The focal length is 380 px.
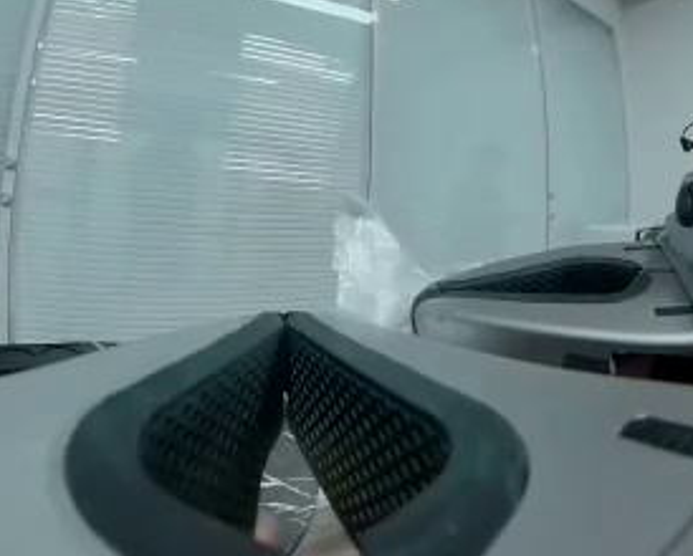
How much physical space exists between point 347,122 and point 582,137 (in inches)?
58.79

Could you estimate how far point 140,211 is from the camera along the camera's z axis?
915mm

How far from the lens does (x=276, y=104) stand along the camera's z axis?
3.359 ft

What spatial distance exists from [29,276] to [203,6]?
90.6 centimetres

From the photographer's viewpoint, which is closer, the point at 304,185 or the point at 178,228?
the point at 178,228

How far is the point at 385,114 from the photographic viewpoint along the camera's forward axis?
1.21 meters

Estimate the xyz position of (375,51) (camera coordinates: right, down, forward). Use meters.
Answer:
(0.123, -0.749, 1.142)

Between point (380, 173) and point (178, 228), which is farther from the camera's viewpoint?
point (380, 173)

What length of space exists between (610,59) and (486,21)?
1.29 metres

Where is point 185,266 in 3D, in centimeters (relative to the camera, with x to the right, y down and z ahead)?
(-43.4, -1.3, 101.3)

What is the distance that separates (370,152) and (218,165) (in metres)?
0.51

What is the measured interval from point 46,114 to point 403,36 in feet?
3.94

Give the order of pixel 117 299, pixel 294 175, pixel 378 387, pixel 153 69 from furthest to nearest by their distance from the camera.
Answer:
pixel 294 175, pixel 117 299, pixel 153 69, pixel 378 387

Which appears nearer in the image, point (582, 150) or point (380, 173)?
point (380, 173)

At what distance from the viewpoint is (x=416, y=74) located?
1244 mm

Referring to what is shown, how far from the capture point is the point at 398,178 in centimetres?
128.6

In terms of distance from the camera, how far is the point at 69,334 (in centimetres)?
90.6

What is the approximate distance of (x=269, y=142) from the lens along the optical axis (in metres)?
1.04

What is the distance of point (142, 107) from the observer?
0.84m

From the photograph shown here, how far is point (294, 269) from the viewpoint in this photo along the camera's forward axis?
117.6cm

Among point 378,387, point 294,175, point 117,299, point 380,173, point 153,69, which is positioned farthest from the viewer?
point 380,173

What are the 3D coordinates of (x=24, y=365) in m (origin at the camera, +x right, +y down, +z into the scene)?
(-0.583, 0.216, 0.608)

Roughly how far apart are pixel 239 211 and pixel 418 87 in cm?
78.7
